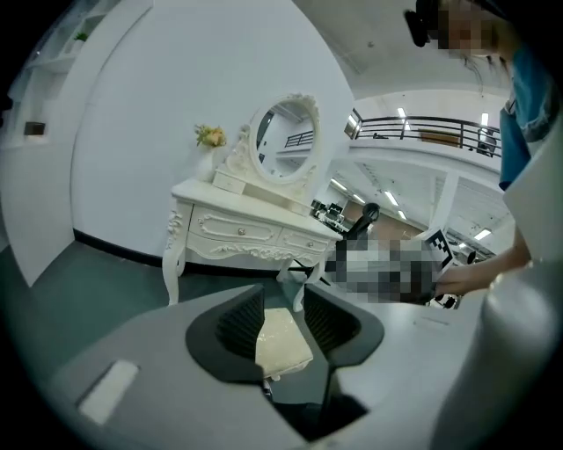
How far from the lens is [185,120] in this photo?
0.537 m

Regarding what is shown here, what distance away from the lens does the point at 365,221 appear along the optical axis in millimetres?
1109

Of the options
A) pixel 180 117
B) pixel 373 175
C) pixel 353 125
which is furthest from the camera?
pixel 373 175

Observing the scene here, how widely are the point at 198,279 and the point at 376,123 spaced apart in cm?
467.8

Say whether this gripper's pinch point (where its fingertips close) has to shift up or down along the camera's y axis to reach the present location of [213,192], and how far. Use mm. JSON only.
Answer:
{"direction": "up", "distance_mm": 189}

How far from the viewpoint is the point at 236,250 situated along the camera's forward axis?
56.9 cm

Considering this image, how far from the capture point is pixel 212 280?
39.29 inches

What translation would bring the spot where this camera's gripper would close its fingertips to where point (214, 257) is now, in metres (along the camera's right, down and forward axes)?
(-0.304, 0.094, 0.412)

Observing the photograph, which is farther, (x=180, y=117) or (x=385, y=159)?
(x=385, y=159)

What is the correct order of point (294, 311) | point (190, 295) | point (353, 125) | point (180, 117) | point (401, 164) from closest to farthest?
point (180, 117)
point (190, 295)
point (294, 311)
point (401, 164)
point (353, 125)

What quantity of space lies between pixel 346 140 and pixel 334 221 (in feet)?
12.830

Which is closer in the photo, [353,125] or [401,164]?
[401,164]

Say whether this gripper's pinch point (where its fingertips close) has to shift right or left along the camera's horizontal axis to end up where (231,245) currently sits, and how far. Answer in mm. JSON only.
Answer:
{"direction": "left", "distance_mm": 231}

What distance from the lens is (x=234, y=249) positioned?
0.560 meters

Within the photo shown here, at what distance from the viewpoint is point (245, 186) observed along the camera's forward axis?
75.9 centimetres

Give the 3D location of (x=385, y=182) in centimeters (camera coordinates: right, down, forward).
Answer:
(323.2, -131.1, 352.6)

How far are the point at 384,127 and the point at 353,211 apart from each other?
4073 mm

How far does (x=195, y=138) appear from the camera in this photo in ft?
1.810

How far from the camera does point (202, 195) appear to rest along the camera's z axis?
1.459 ft

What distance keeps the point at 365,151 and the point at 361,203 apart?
361.0cm

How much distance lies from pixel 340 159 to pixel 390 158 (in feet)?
4.483

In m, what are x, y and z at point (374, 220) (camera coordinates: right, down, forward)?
(0.878, -0.033, 1.150)

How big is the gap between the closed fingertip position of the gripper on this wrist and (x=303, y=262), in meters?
0.725

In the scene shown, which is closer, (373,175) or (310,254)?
(310,254)

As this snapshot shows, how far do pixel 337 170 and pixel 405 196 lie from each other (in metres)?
2.563

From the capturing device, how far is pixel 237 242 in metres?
0.556

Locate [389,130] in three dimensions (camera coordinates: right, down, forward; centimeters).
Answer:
(249.0, -220.6, 226.3)
